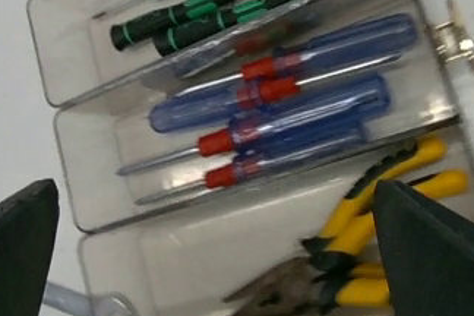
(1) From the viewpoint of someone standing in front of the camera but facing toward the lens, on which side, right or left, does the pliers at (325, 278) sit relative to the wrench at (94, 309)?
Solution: Left
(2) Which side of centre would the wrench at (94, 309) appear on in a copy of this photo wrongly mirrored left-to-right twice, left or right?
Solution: Left
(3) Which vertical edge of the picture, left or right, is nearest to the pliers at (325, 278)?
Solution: Right
